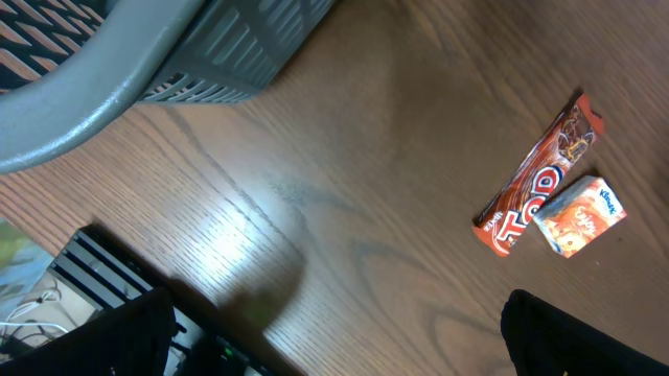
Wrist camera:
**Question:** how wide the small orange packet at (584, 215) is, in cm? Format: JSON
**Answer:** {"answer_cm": 5.3}

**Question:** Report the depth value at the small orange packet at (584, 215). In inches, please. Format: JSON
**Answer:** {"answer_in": 13.1}

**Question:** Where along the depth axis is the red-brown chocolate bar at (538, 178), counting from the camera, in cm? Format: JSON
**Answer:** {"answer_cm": 34.2}

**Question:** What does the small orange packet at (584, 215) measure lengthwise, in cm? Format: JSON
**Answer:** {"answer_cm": 7.8}

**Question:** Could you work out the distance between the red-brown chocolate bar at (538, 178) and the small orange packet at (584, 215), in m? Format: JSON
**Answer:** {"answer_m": 0.057}

